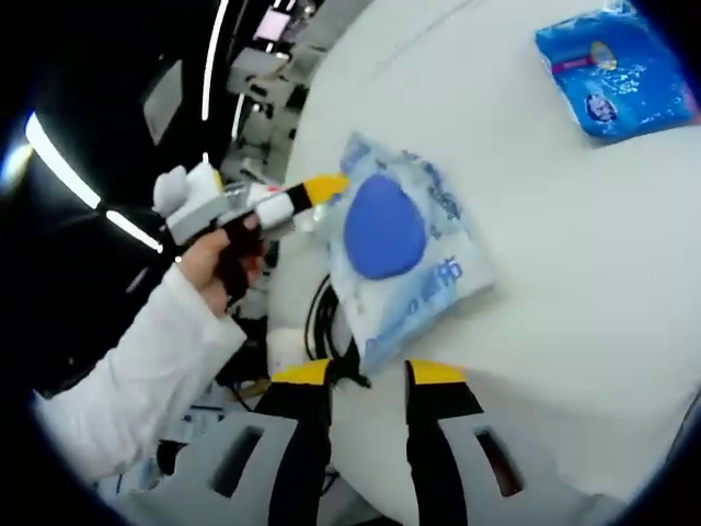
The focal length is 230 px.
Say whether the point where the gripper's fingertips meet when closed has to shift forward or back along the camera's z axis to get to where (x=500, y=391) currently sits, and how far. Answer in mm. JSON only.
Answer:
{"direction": "back", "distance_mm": 36}

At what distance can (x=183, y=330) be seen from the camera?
152mm

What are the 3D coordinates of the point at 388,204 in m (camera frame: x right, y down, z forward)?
(0.020, -0.043, 0.182)

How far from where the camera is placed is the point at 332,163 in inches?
13.33

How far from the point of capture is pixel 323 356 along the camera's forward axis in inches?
9.17

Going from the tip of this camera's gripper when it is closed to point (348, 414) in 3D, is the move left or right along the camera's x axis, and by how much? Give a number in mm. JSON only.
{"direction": "left", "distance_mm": 26}

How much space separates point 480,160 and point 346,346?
0.663ft

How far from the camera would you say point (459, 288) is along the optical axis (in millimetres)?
103

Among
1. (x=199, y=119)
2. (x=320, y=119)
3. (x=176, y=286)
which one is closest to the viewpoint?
(x=176, y=286)

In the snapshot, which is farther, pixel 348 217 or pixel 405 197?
pixel 348 217

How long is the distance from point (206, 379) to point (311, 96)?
85.6 cm

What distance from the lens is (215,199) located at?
0.567 feet

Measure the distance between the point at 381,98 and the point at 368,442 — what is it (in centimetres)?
38.3

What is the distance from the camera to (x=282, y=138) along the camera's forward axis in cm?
367.9

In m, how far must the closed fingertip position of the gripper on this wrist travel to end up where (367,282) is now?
0.07

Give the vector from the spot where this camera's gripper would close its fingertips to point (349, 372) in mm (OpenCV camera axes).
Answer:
(-23, 51, 69)

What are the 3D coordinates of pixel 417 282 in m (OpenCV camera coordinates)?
(0.032, 0.014, 0.132)

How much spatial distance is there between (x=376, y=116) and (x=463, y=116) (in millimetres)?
142

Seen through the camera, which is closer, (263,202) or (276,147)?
(263,202)

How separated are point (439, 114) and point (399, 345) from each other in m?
0.18

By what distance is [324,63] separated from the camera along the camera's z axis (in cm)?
66.8

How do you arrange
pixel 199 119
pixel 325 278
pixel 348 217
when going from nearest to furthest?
pixel 348 217
pixel 325 278
pixel 199 119

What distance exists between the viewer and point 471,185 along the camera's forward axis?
13.0cm

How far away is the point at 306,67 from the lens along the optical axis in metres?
1.87

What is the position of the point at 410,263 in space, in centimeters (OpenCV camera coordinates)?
(3.1, 0.4, 14.8)

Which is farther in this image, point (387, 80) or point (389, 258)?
point (387, 80)

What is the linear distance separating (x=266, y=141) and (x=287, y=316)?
431.0 centimetres
